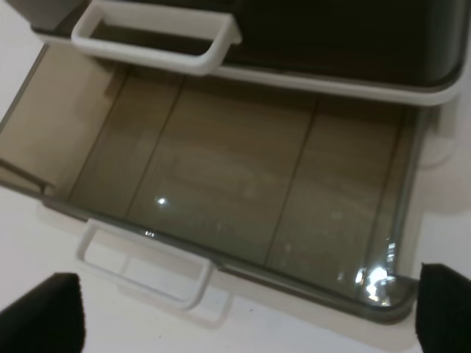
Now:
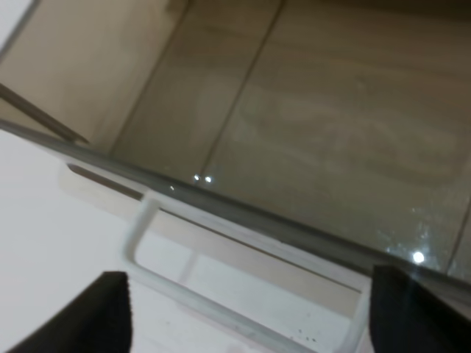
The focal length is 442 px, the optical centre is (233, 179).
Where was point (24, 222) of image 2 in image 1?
out of view
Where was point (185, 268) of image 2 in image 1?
[123, 266]
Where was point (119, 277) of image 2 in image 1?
on the gripper
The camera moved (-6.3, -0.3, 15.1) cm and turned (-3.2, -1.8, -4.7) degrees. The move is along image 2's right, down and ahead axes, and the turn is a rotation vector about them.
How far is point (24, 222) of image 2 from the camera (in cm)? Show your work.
Same point in image 1: out of view, so can't triangulate
Depth ≈ 30.0 cm
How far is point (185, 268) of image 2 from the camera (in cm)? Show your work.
Same point in image 1: (123, 266)
Lens distortion: small
Without the rotation = (123, 266) rotated by (3.2, 1.8, 4.7) degrees = (133, 232)
Parallax in x = 133 - 185 = -52 px
Pixels from centre = 133 - 233 = -100 px
Depth = (focal length · move right - pixels from centre · move ahead) / parallax = (442 · (-6.3) - (-100) · 15.1) / (-52) = (-2784.6 - (-1510)) / (-52) = -1274.6 / (-52) = 24.5 cm
